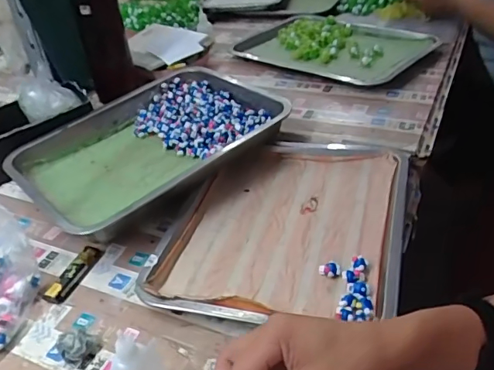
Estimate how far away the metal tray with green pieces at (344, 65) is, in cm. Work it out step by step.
Opposite edges: (232, 52), (441, 42)
Real size ≈ 38.8 cm
Size in pixels = √((441 − 232)² + (52 − 42)²) = 209 px
Focal length ≈ 490 px
Depth = focal length × real size ÷ size in pixels = 490 × 38.8 ÷ 209 = 91.0 cm
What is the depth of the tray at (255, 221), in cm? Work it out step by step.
Opposite edges: (136, 281), (400, 279)
Real size ≈ 31.3 cm
Size in pixels = √((400 − 136)² + (281 − 279)²) = 264 px
Depth = focal length × real size ÷ size in pixels = 490 × 31.3 ÷ 264 = 58.1 cm
